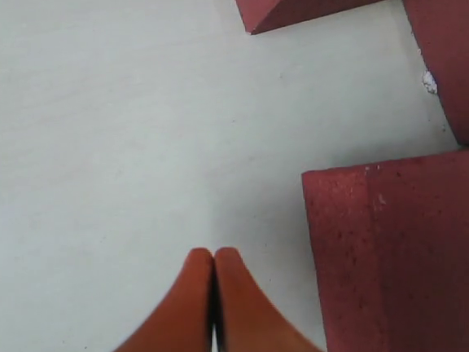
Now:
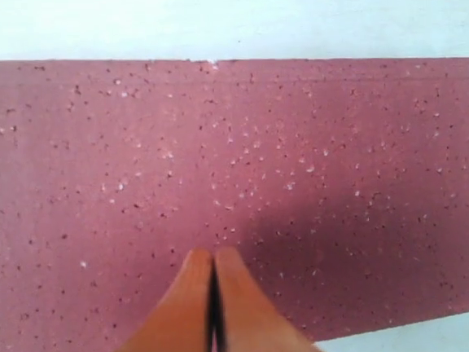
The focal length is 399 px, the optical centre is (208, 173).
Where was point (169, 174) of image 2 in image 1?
out of view
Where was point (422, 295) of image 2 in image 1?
out of view
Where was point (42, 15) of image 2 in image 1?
out of view
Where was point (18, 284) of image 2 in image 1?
out of view
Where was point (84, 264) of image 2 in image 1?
out of view
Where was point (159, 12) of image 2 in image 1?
out of view
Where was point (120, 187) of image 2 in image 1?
out of view
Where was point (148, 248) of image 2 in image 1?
out of view
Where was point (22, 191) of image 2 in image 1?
out of view
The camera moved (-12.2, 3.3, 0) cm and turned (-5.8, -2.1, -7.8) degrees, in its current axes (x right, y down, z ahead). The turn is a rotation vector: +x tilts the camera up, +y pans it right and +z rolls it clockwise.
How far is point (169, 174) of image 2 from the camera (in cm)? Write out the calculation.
In image 1: out of view, so can't triangulate
Depth ≈ 15.8 cm
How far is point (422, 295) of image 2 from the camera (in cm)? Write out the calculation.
In image 1: out of view, so can't triangulate
Depth ≈ 18.9 cm
